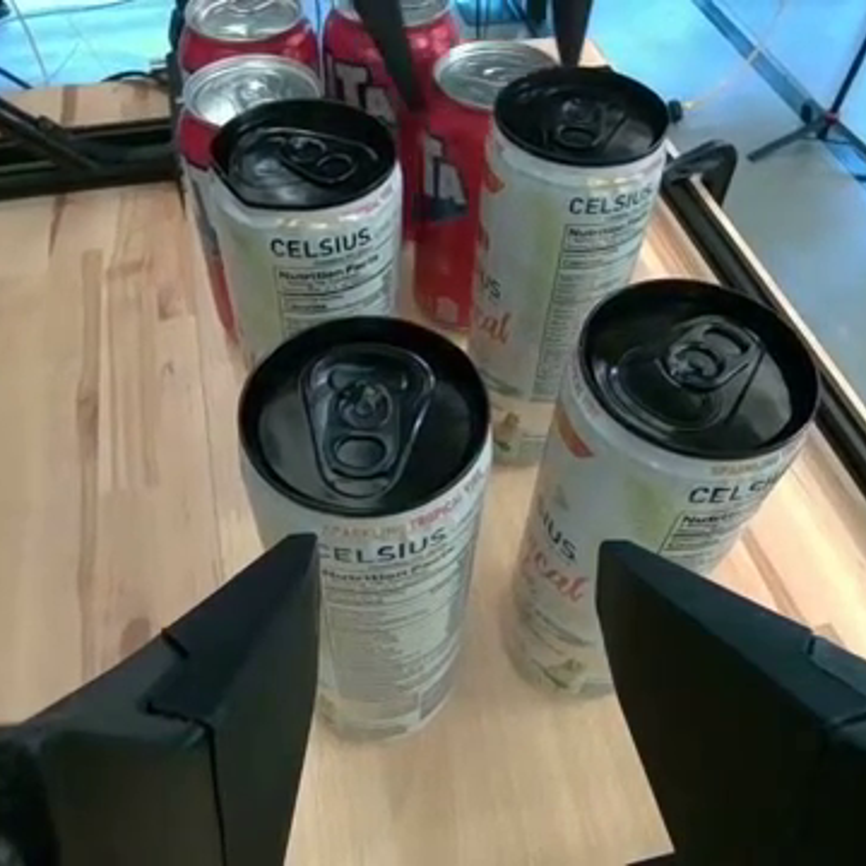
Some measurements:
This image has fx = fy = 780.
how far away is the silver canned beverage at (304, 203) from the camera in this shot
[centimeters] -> 21.5 centimeters
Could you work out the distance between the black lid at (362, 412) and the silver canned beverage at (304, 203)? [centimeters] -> 7.7 centimeters
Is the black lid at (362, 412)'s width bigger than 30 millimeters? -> yes
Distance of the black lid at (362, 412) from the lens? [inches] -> 6.7 inches
